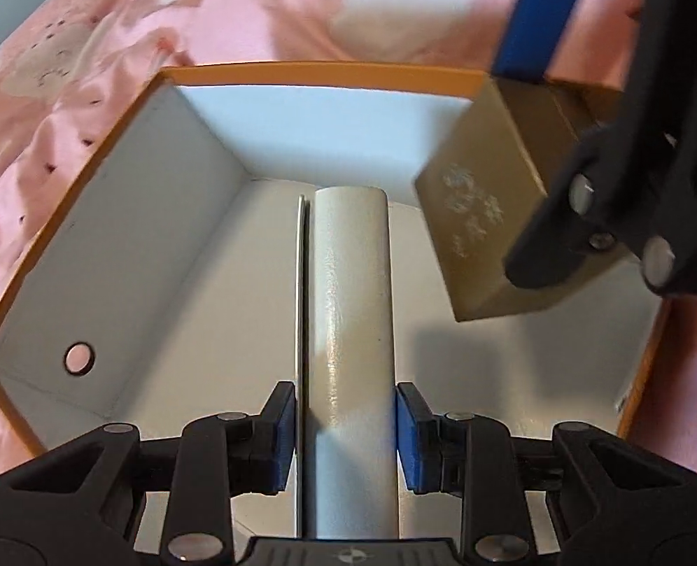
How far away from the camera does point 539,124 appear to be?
0.130 metres

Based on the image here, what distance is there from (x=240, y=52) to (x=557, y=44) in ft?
1.023

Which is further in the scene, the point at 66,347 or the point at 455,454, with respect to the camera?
the point at 66,347

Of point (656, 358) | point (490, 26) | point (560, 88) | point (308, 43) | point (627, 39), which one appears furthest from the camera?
point (308, 43)

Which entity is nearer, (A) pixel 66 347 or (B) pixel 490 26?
(B) pixel 490 26

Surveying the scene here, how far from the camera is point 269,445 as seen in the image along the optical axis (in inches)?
4.13

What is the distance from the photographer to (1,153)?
536mm

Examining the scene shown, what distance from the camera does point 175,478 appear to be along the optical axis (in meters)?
0.077

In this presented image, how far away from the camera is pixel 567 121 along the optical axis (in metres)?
0.135

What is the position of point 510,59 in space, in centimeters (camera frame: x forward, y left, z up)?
(14.0, -4.8, 6.6)

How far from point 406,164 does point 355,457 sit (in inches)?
6.74

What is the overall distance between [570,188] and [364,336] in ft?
0.232

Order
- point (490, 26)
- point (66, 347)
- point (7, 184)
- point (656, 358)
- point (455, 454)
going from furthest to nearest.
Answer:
point (7, 184) > point (66, 347) > point (490, 26) > point (656, 358) > point (455, 454)

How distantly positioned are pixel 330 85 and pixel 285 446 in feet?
0.563

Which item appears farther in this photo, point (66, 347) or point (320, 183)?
point (320, 183)

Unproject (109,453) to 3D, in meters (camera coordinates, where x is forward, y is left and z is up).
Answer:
(0.083, 0.042, -0.030)

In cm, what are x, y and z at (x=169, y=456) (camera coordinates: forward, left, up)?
(9.1, 3.4, -3.3)

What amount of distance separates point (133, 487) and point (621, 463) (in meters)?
0.087

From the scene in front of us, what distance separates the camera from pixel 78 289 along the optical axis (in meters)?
0.294

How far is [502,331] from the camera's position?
9.85 inches

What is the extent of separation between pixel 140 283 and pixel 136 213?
0.048 metres

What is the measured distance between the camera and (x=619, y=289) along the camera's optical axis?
0.749 ft

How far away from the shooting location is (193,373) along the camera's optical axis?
32.1cm
